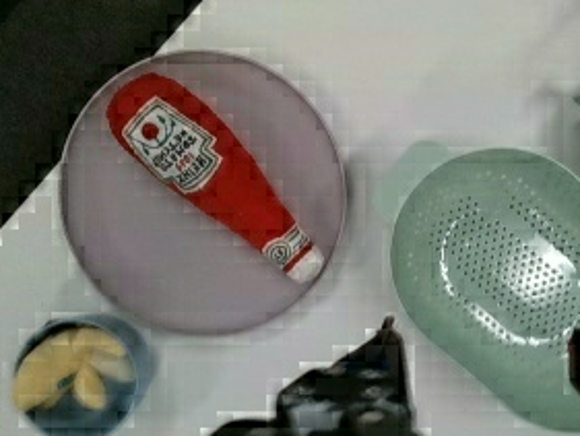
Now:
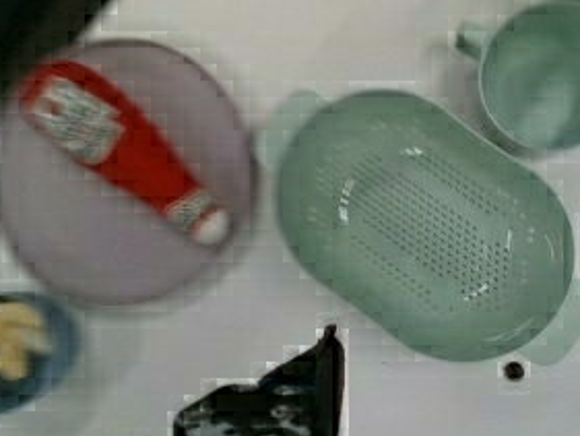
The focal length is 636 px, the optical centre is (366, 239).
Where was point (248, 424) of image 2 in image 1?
on the gripper
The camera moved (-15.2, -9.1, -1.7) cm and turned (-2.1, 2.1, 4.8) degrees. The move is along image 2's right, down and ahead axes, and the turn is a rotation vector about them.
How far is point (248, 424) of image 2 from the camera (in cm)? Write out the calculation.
In image 1: it moves with the camera, so can't triangulate
Depth by eye ≈ 10.9 cm
